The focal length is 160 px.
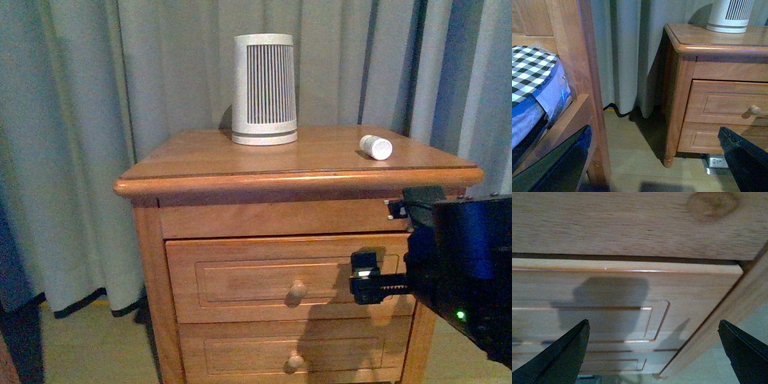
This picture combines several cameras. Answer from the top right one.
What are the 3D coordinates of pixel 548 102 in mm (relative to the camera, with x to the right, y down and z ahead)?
(-143, 6, 249)

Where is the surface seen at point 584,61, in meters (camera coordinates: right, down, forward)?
(-0.112, -0.074, 0.320)

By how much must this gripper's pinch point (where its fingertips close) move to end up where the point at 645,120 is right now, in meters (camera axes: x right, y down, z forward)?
(0.022, 0.108, 0.808)

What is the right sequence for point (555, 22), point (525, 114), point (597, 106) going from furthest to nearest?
point (597, 106), point (555, 22), point (525, 114)

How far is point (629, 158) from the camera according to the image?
0.70 meters

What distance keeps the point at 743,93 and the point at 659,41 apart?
39.7 cm

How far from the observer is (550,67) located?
271 millimetres

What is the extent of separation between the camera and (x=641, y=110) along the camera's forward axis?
907 millimetres

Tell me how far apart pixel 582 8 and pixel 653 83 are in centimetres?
54.7

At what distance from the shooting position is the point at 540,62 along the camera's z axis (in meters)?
0.28

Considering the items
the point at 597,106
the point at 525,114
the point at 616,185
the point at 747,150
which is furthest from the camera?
the point at 616,185

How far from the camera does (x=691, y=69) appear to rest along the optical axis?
40.8 cm

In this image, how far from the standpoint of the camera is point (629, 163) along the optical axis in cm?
67.7

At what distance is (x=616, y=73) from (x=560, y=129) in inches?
23.16

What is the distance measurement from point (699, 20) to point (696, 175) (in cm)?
64.8

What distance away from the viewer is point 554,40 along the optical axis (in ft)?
1.01

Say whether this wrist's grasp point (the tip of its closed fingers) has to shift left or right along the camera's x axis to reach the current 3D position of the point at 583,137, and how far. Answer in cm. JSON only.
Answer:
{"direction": "left", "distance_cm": 4.1}

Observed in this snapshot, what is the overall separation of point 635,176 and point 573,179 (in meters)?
0.61

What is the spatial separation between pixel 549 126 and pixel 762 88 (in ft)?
1.67

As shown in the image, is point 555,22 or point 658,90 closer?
point 555,22

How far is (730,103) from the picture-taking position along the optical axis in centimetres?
45.4

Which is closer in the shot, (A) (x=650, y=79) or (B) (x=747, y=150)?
(B) (x=747, y=150)

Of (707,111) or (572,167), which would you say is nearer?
(572,167)

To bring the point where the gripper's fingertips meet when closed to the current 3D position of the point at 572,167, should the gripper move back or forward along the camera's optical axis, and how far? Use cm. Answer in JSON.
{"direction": "back", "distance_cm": 2.2}

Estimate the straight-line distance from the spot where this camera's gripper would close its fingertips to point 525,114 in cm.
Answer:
19.8

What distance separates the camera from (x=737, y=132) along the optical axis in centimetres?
50.6

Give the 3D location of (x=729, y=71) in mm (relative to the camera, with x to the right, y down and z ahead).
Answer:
(227, -69, 402)
